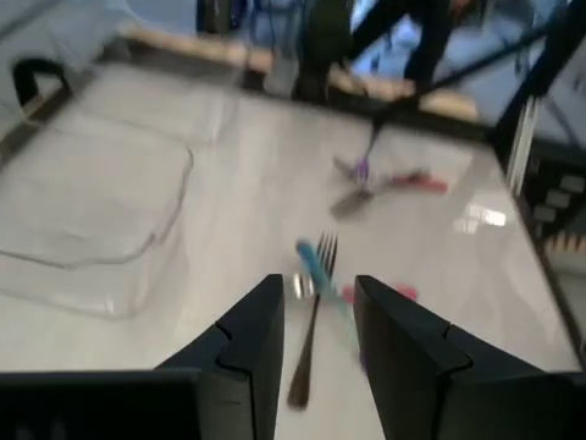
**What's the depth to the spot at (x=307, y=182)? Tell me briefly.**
59.4 cm or so.

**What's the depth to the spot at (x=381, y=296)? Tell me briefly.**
9.1 cm or so.

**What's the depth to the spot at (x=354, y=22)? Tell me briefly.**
67.7 cm or so.

